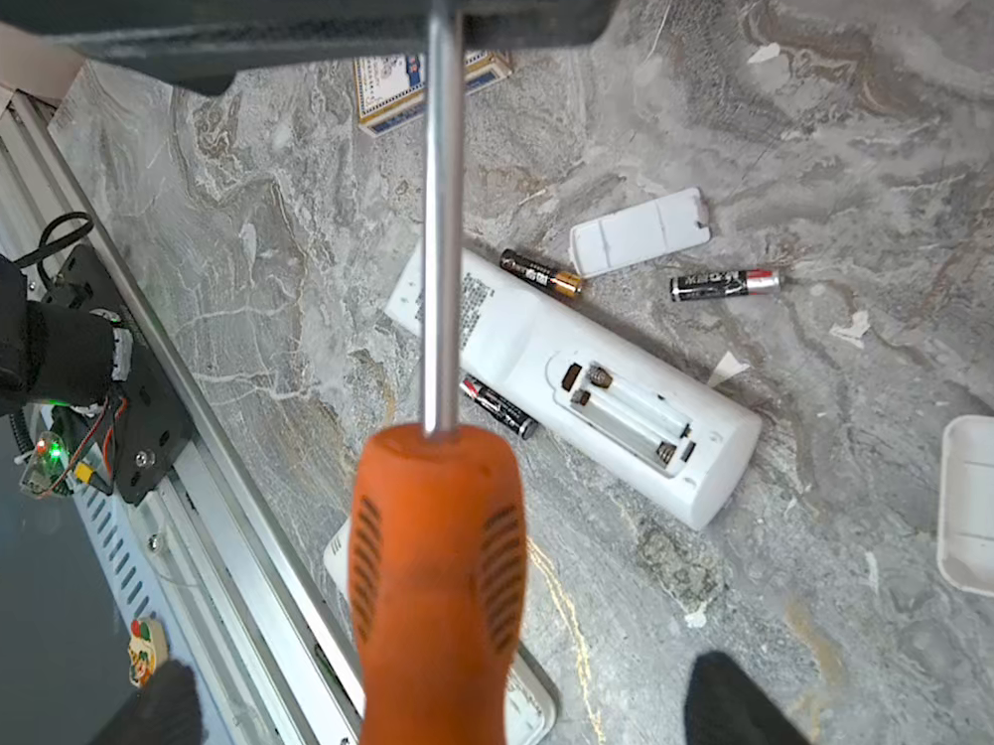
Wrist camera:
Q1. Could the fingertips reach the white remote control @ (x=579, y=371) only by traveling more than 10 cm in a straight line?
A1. Yes.

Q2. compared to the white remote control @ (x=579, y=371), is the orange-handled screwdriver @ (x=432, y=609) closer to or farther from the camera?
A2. Closer.

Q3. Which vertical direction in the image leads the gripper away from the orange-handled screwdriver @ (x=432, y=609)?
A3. Down.

